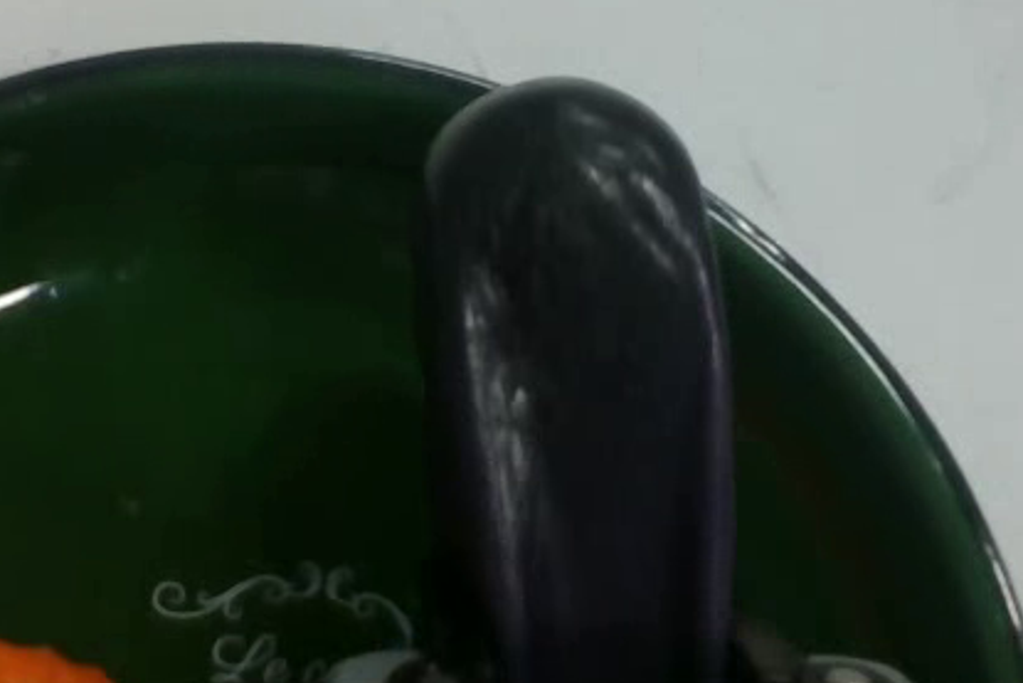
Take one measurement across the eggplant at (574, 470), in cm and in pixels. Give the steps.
Physical size ≈ 3.2 cm
Edges: (437, 475), (733, 466)
Apparent size = sqrt((733 - 437)^2 + (475 - 466)^2) = 296 px
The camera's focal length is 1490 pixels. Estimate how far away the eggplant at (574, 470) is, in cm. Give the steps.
Depth = focal length * physical size / apparent size = 1490 * 3.2 / 296 = 16.1 cm
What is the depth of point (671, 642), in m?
0.155
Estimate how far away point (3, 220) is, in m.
0.241
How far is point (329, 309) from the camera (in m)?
0.255
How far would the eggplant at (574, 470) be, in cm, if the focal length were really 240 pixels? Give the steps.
Depth = focal length * physical size / apparent size = 240 * 3.2 / 296 = 2.6 cm
